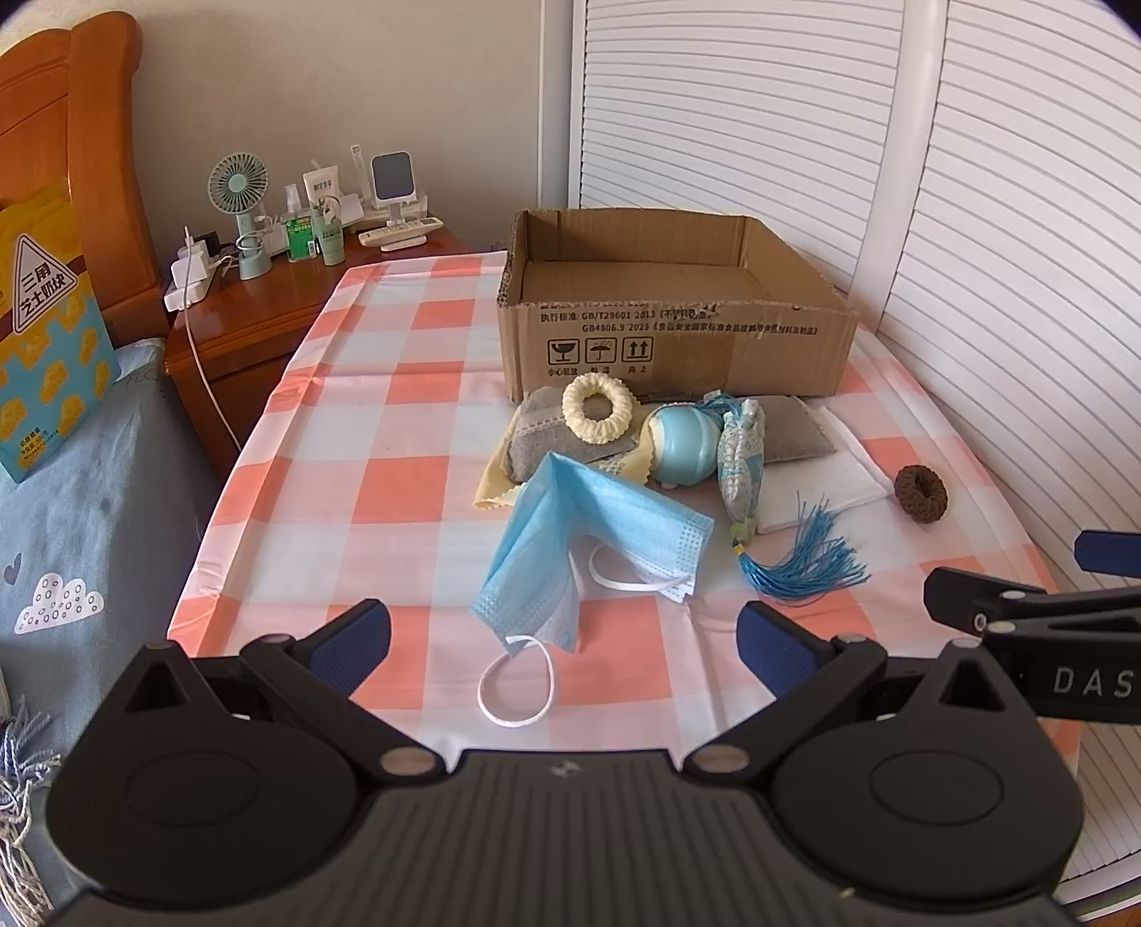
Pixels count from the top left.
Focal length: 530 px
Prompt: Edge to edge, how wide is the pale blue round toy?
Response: Around 36 mm

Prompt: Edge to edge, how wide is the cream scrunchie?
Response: Around 42 mm

